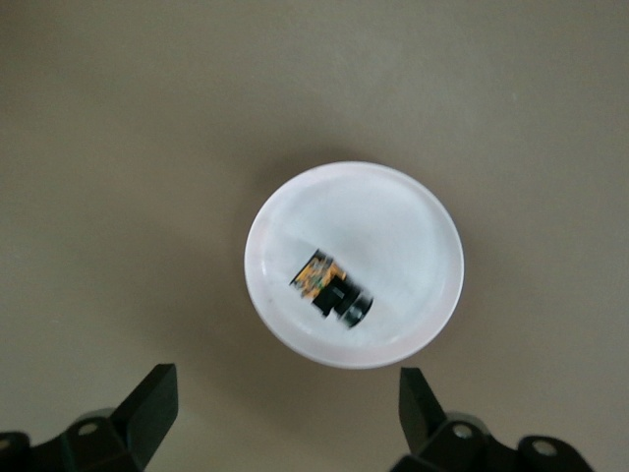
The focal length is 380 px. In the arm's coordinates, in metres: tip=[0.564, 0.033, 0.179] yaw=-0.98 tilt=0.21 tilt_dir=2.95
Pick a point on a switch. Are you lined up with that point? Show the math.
Switch: pixel (332, 286)
Spot straight below the gripper: (331, 254)
Error right in the image ≈ 0.003 m
Error up in the image ≈ -0.020 m
Image right, in the arm's axes = (cos(yaw), sin(yaw)) = (cos(-0.98), sin(-0.98)) = (0.557, -0.830)
Image up, in the arm's axes = (-sin(yaw), cos(yaw)) = (0.830, 0.557)
Move = error right · image right + error up · image up = 0.003 · (0.557, -0.830) + (-0.020) · (0.830, 0.557) = (-0.015, -0.014) m
New position = tip + move = (0.564, 0.033) + (-0.015, -0.014) = (0.549, 0.019) m
Length of the move = √((-0.015)² + (-0.014)²) = 0.021 m
Lined up (within 0.02 m)? 0.021 ≥ 0.02, so no
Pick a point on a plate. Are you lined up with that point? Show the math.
Plate: pixel (393, 216)
Spot straight below the gripper: (331, 254)
Error right in the image ≈ 0.052 m
Error up in the image ≈ 0.034 m
Image right, in the arm's axes = (cos(yaw), sin(yaw)) = (cos(-0.98), sin(-0.98)) = (0.557, -0.830)
Image up, in the arm's axes = (-sin(yaw), cos(yaw)) = (0.830, 0.557)
Move = error right · image right + error up · image up = 0.052 · (0.557, -0.830) + 0.034 · (0.830, 0.557) = (0.057, -0.024) m
New position = tip + move = (0.564, 0.033) + (0.057, -0.024) = (0.621, 0.009) m
Length of the move = √(0.057² + (-0.024)²) = 0.062 m
Lined up (within 0.02 m)? 0.062 ≥ 0.02, so no
